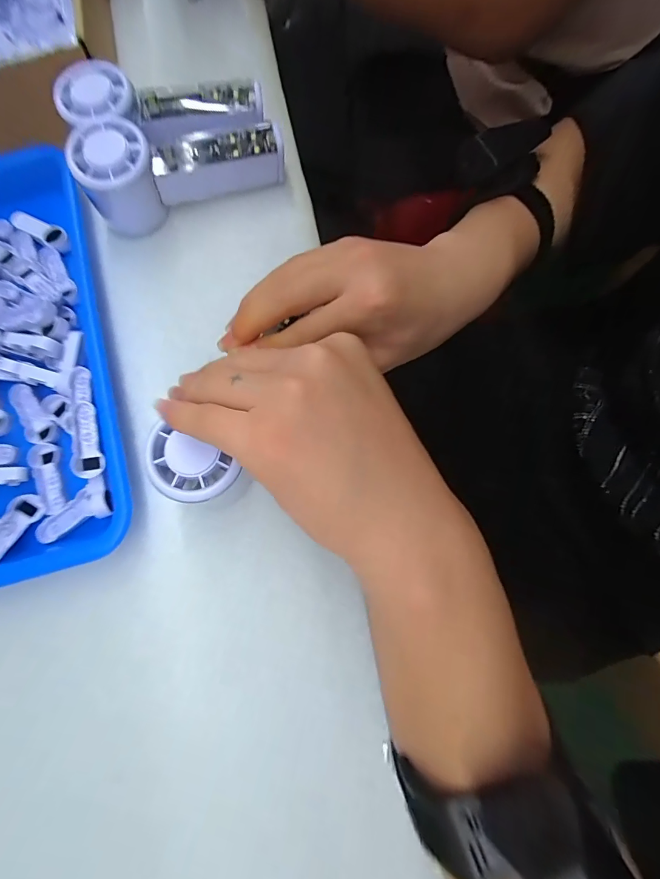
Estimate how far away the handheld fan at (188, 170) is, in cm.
30.2
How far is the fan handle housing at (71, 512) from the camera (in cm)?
26.3
